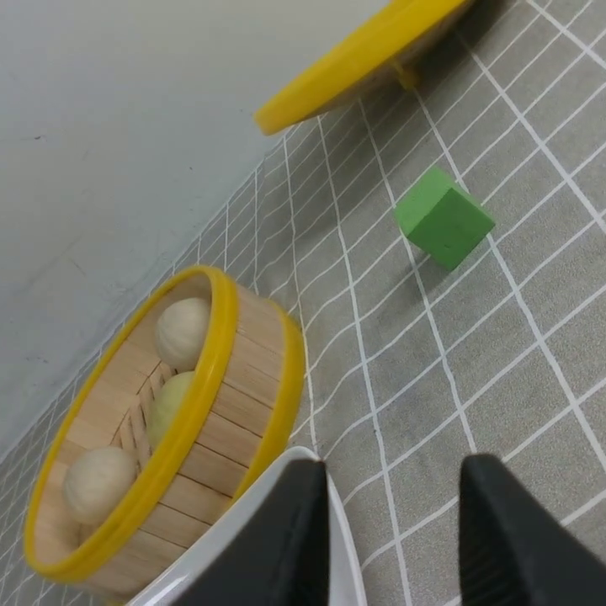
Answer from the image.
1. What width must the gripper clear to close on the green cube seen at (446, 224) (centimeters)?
About 4.6 centimeters
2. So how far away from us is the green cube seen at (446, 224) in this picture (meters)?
About 0.386 meters
